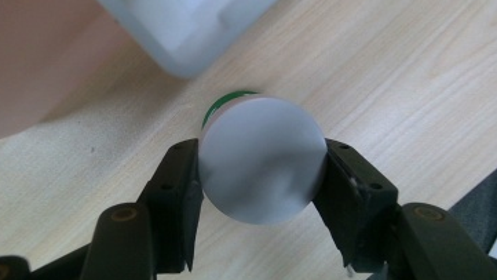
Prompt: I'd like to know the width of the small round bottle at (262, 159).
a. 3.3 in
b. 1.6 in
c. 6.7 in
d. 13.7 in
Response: b

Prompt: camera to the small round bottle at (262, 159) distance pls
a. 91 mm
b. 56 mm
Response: a

